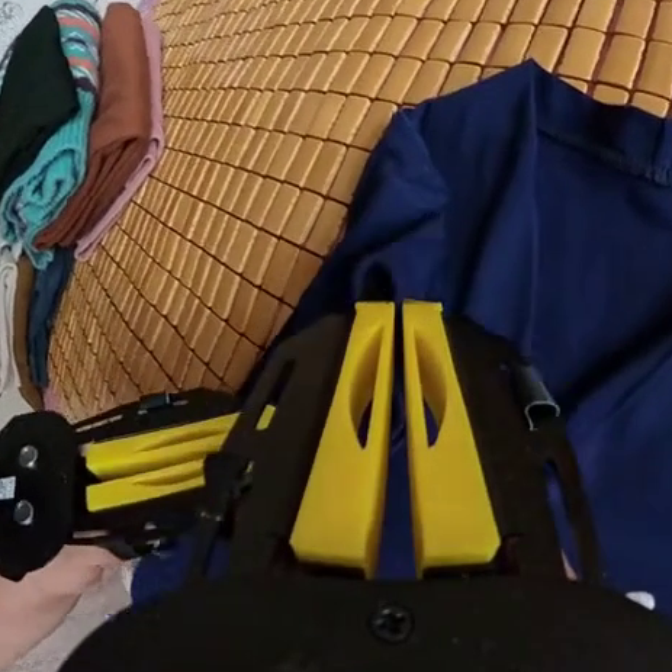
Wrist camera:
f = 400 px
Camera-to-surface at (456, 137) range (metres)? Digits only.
0.196
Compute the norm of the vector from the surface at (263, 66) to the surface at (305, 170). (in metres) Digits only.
0.155
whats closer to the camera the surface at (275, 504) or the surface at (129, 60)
surface at (275, 504)
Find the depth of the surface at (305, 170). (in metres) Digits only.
0.275
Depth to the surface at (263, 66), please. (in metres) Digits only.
0.332
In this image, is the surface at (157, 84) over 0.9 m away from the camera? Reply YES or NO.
NO
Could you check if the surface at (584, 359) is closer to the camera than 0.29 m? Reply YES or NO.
YES
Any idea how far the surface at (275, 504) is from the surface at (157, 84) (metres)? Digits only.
0.561
